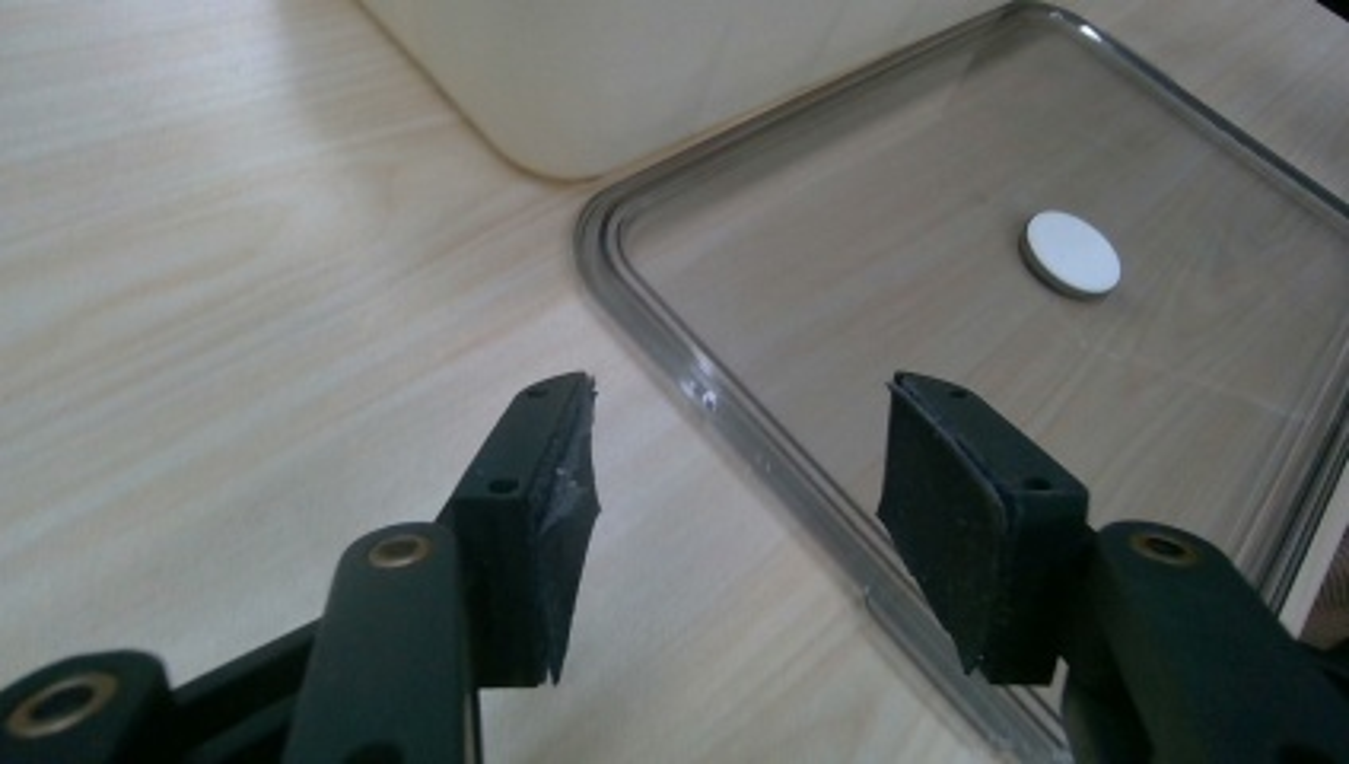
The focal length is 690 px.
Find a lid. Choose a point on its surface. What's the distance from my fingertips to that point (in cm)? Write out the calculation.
Where the fingertips would meet: at (733, 428), depth: about 11.4 cm
Lid: at (806, 262), depth: about 21.4 cm
Ahead = object depth - fingertip depth = 21.4 - 11.4 = 10.0 cm
Right of the fingertips: about 3.1 cm
Down from the fingertips: about -4.5 cm
Distance = sqrt(ahead^2 + right^2 + down^2) = sqrt(10.0^2 + 3.1^2 + (-4.5)^2) = 11.4 cm
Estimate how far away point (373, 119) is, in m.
0.202
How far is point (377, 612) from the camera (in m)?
0.059
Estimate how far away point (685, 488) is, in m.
0.168
